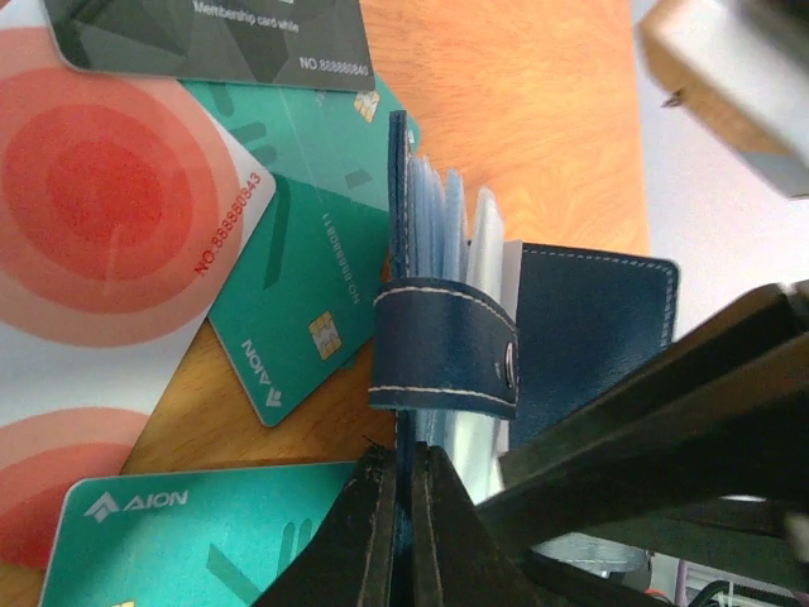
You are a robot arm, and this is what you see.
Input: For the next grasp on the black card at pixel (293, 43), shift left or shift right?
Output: Left!
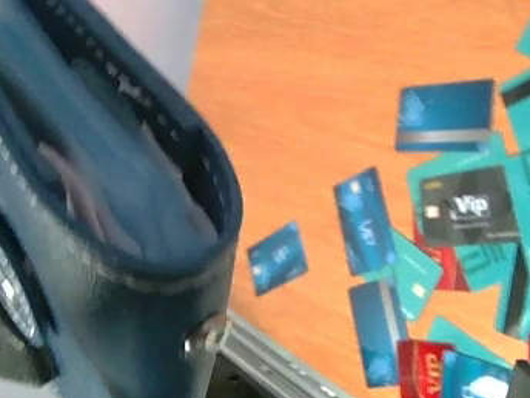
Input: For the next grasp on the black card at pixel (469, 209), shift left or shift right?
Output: Right!
